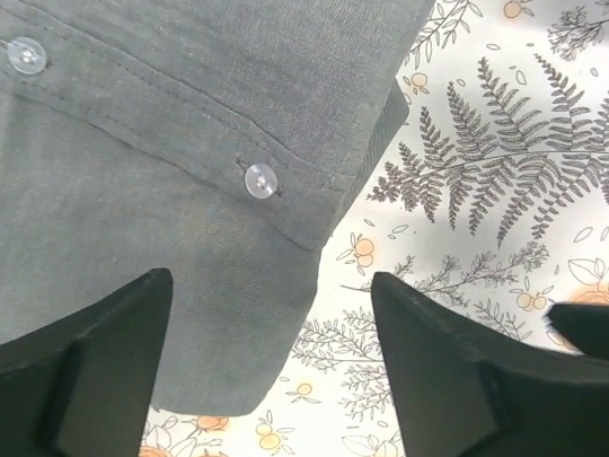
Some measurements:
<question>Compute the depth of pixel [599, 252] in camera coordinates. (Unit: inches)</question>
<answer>Approx. 10.6 inches.</answer>
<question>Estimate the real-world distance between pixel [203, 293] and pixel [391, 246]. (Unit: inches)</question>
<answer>Approx. 4.4 inches.</answer>
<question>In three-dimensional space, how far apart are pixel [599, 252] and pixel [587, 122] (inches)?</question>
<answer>Approx. 3.0 inches.</answer>
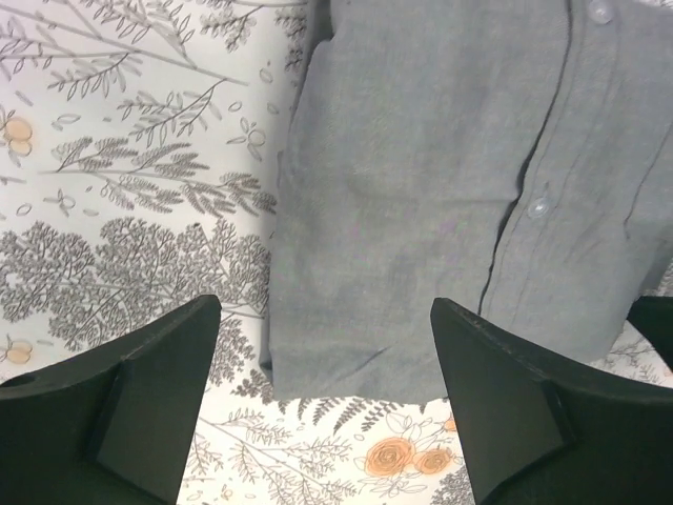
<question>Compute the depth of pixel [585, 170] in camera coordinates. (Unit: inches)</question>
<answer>Approx. 8.0 inches.</answer>
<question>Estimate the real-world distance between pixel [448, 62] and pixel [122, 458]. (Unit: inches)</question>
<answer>Approx. 7.1 inches.</answer>
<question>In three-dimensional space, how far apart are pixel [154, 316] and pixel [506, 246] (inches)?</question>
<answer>Approx. 7.7 inches.</answer>
